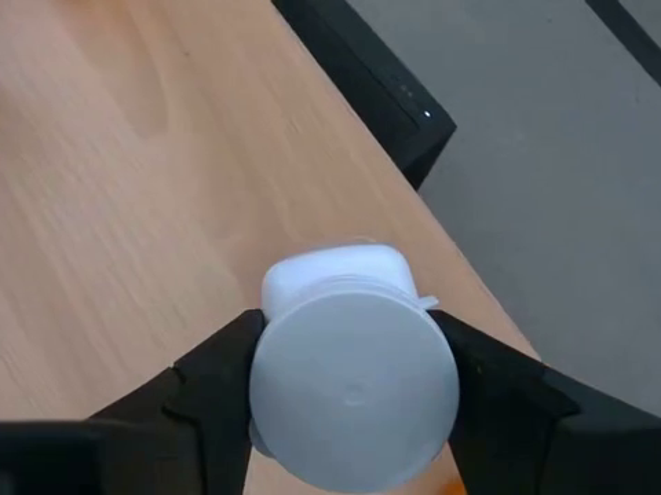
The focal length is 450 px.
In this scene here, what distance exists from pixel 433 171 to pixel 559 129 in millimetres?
324

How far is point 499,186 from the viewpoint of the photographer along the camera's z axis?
1.085 metres

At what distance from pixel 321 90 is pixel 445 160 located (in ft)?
3.106

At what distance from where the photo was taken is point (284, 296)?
0.103m

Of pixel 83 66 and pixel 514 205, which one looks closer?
pixel 83 66

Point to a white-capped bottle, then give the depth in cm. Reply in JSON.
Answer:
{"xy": [354, 378], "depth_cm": 8.4}

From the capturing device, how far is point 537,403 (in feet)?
0.214

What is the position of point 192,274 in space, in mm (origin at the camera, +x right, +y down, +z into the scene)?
(-59, 12, 188)

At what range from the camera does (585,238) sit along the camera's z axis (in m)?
1.077

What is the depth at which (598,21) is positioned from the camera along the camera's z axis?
1.156m

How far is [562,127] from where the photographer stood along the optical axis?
3.634 feet

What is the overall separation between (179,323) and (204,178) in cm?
6.4

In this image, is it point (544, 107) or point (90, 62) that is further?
point (544, 107)

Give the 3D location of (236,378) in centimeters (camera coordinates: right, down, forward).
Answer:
(-1.6, 2.2, 7.5)

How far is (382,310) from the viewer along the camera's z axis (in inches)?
3.28

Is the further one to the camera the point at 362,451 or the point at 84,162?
the point at 84,162

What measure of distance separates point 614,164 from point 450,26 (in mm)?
519

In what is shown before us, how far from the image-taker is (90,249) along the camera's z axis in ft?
0.621
